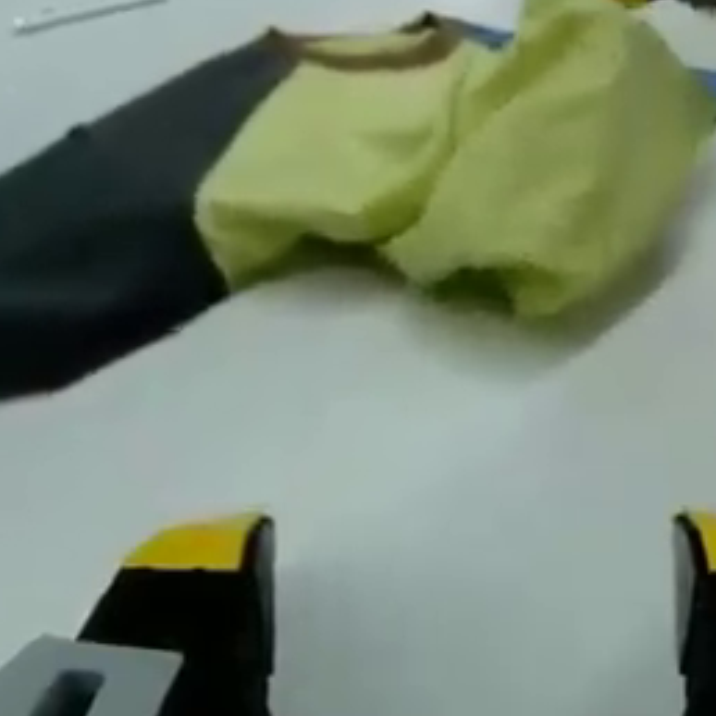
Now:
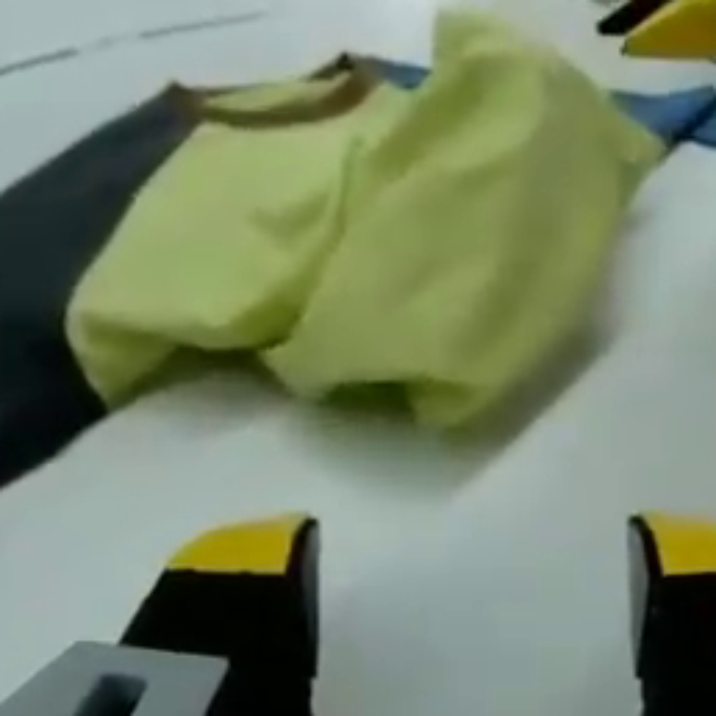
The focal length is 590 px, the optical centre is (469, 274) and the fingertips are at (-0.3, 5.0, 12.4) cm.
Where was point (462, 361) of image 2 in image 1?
[562, 255]
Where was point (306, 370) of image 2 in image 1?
[423, 258]
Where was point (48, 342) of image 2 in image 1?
[173, 233]
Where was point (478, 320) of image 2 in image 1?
[577, 223]
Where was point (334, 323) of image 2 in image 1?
[448, 221]
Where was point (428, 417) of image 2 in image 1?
[527, 308]
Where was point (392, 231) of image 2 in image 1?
[498, 149]
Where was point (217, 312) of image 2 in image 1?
[347, 203]
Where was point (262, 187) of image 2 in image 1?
[370, 113]
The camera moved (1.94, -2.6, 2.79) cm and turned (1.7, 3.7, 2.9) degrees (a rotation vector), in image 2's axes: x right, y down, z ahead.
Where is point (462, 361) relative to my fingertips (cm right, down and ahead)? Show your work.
Same point in image 1: (562, 255)
Lens distortion: small
Without the rotation = (562, 255) rotated by (-1.7, -3.7, -2.9) degrees = (523, 269)
Disparity in y = 269 - 361 = -92 px
Pixels from centre = 269 - 274 = -5 px
Depth = (focal length * move down - pixels from centre * move ahead) / disparity = (590 * (-2.6) - (-5) * 2.79) / (-92) = (-1534 - (-13.95)) / (-92) = -1520.05 / (-92) = 16.5 cm
Right of the camera = (x - centre x) * depth / focal length = (462 - 469) * 16.5 / 590 = -0.2 cm
Down from the camera = (y - centre y) * depth / focal length = (361 - 274) * 16.5 / 590 = 2.4 cm
Offset = (right, down, depth) - fingertips = (-0.2, 2.4, 16.5) - (-0.3, 5.0, 12.4) = (0.1, -2.6, 4.1) cm
If I closed now, would that point be between the fingertips? no
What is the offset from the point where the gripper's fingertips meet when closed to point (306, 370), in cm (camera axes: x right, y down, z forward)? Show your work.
Same point in image 1: (423, 258)
Lens distortion: small
Without the rotation = (423, 258) rotated by (-1.7, -3.7, -2.9) degrees = (384, 279)
Disparity in y = 279 - 370 = -91 px
Pixels from centre = 279 - 274 = 5 px
Depth = (focal length * move down - pixels from centre * move ahead) / disparity = (590 * (-2.6) - 5 * 2.79) / (-91) = (-1534 - 13.95) / (-91) = -1547.95 / (-91) = 17.0 cm
Right of the camera = (x - centre x) * depth / focal length = (306 - 469) * 17.0 / 590 = -4.7 cm
Down from the camera = (y - centre y) * depth / focal length = (370 - 274) * 17.0 / 590 = 2.8 cm
Offset = (right, down, depth) - fingertips = (-4.7, 2.8, 17.0) - (-0.3, 5.0, 12.4) = (-4.4, -2.2, 4.6) cm
If I closed now, would that point be between the fingertips? no
